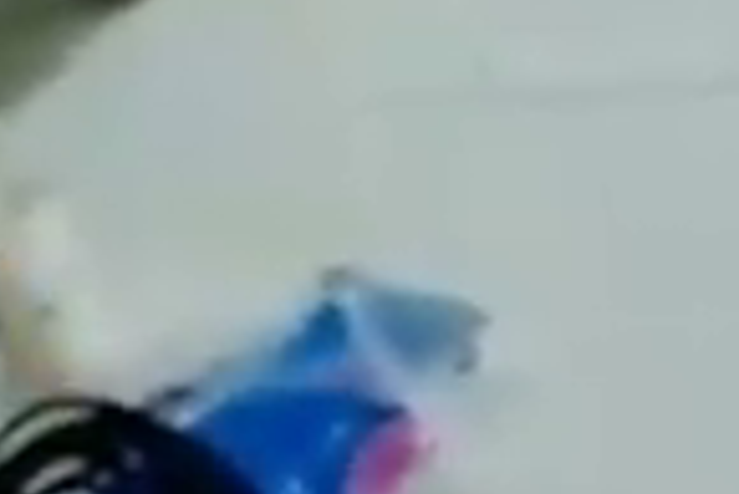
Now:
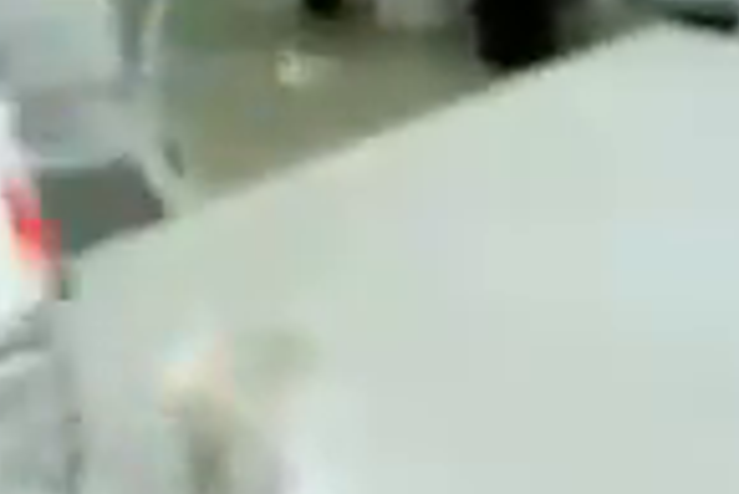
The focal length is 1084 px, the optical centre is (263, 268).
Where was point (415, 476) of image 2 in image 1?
[188, 269]
